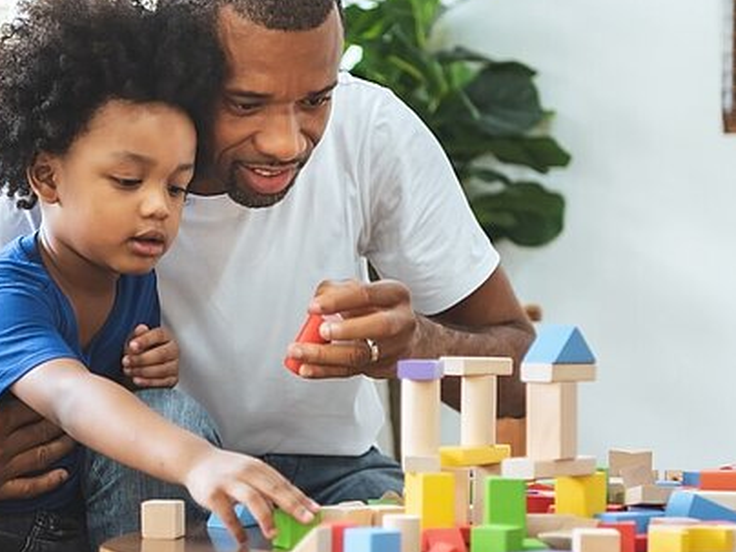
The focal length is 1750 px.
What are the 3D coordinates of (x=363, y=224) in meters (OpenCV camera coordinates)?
(-0.01, -0.06, 2.02)

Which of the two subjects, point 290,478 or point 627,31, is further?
point 627,31

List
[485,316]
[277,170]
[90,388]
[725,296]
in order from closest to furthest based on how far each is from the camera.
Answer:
1. [90,388]
2. [277,170]
3. [485,316]
4. [725,296]

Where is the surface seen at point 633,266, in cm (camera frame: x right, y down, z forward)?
(49, -2, 327)

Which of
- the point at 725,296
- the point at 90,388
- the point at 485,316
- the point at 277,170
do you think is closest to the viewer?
the point at 90,388

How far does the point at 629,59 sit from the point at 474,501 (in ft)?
7.00

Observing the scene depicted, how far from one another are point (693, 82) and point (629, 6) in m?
0.20

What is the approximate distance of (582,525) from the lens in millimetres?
1213

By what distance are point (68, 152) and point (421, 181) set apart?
0.53 metres

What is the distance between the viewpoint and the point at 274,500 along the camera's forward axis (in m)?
1.18

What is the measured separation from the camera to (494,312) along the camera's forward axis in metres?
2.03

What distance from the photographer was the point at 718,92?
125 inches

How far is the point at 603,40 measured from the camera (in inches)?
131

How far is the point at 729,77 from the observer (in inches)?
127

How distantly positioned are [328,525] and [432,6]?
2298 mm

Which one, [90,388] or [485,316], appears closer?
[90,388]

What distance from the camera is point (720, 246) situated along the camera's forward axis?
317 cm

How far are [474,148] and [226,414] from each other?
4.98 feet

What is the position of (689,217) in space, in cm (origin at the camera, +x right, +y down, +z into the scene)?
(59, -11, 321)

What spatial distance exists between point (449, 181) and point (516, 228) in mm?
1290

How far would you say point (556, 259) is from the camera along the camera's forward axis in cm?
336

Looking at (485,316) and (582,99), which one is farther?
(582,99)

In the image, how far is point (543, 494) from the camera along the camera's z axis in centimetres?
139
